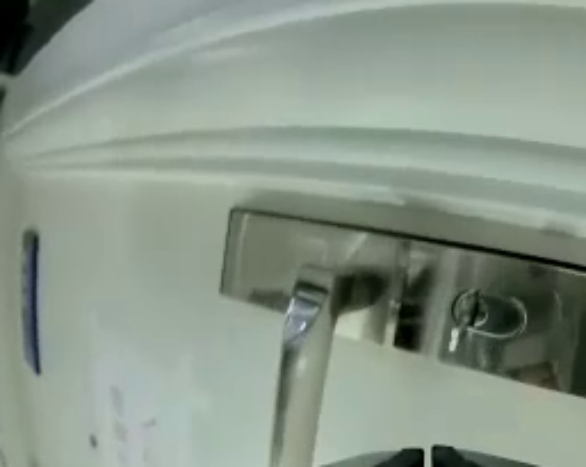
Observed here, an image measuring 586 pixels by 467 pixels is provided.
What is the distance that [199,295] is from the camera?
0.310 meters

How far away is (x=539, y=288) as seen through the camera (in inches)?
5.27

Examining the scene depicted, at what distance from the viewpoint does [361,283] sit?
0.653 feet

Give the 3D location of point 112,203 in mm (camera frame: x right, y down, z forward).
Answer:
(-221, -39, 436)

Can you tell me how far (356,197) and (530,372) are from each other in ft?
0.467

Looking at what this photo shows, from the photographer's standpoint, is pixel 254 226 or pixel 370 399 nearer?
pixel 370 399

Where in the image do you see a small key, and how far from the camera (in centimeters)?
(468, 313), 15.7 centimeters

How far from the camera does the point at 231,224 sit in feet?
0.917

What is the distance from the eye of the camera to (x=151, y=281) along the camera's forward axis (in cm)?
36.3

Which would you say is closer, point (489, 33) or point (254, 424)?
point (489, 33)

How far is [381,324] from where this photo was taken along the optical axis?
190 mm

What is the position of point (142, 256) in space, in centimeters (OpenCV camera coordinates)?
(-15.9, 2.1, 37.8)

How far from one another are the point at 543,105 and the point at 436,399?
16.7 cm

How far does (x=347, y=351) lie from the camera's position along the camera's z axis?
0.697 feet

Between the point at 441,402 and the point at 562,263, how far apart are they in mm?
105

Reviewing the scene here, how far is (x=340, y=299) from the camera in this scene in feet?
0.547

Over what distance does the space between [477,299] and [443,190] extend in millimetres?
59
